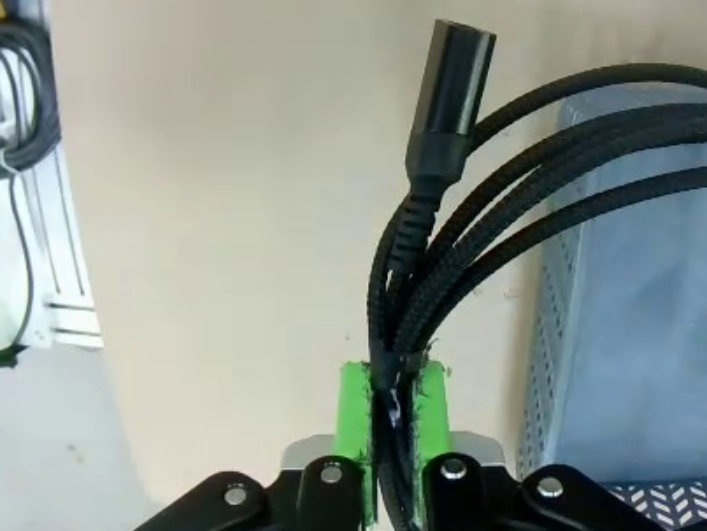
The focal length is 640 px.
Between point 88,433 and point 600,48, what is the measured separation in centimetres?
171.1

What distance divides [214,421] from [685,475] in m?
0.36

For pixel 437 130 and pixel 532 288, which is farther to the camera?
pixel 532 288

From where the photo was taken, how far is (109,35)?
0.34 m

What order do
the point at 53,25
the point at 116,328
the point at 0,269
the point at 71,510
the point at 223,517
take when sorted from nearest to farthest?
the point at 223,517 → the point at 53,25 → the point at 116,328 → the point at 0,269 → the point at 71,510

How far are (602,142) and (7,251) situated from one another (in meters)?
0.59

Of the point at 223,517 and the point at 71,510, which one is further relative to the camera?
the point at 71,510

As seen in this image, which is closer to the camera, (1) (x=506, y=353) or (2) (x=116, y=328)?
(1) (x=506, y=353)

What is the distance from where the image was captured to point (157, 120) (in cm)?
36.4

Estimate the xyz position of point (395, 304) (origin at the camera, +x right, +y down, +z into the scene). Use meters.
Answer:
(0.009, 0.008, 0.136)

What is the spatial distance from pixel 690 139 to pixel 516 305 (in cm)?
27.5

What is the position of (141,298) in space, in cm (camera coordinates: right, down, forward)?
(-14.6, 2.4, 41.9)

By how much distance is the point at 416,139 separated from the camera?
4.67 inches

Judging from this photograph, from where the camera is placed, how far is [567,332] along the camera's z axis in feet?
0.81

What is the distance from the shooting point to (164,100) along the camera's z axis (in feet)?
1.17

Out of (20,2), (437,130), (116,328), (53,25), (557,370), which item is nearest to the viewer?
(437,130)

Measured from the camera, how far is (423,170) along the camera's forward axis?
119 millimetres

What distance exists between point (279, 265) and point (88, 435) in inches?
59.98

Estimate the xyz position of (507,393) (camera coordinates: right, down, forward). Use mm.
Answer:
(103, 87, 413)

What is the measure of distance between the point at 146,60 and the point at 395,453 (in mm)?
292

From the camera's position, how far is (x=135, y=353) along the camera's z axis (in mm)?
441

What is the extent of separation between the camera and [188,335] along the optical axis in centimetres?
42.6

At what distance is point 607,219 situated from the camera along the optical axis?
0.34 metres
